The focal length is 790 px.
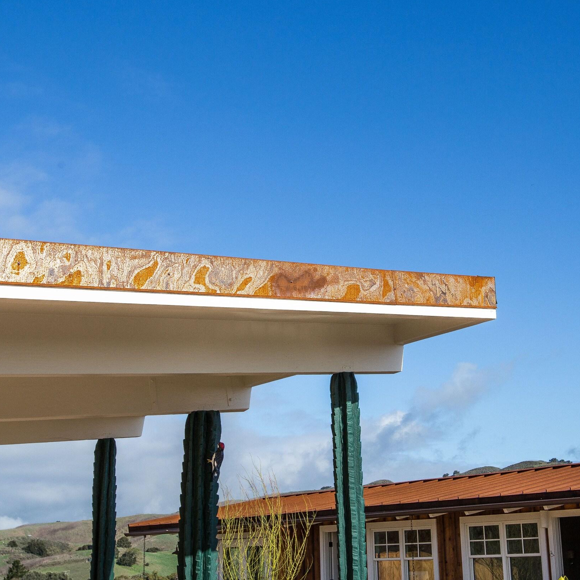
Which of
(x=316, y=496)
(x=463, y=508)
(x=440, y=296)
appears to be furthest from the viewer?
(x=316, y=496)

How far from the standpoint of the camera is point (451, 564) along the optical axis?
13368 millimetres

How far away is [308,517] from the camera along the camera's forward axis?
14793 mm

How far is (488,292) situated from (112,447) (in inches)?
217

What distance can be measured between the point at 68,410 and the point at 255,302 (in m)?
3.78

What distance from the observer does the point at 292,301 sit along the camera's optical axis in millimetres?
5169

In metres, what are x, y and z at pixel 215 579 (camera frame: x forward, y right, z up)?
(6.49, -0.62, -2.40)

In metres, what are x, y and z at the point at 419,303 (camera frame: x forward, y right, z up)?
(5.54, 0.91, -0.10)

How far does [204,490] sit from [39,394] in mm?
2236

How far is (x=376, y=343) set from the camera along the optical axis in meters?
6.47

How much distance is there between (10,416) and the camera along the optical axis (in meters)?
7.73

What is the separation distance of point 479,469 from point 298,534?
19772 mm

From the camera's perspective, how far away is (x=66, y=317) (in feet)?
17.7

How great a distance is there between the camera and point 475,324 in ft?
19.2

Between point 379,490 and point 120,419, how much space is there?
8.41m

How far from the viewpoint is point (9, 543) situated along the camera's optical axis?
1830 inches

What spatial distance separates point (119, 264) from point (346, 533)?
268 centimetres

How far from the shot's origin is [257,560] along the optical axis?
14167 mm

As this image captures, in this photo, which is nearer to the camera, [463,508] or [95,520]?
[95,520]

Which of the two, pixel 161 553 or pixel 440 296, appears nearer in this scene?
pixel 440 296

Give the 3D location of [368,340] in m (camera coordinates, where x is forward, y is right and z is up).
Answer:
(6.43, 0.64, -0.41)

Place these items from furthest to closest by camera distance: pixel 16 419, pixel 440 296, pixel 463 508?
pixel 463 508, pixel 16 419, pixel 440 296

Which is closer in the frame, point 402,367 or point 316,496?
point 402,367
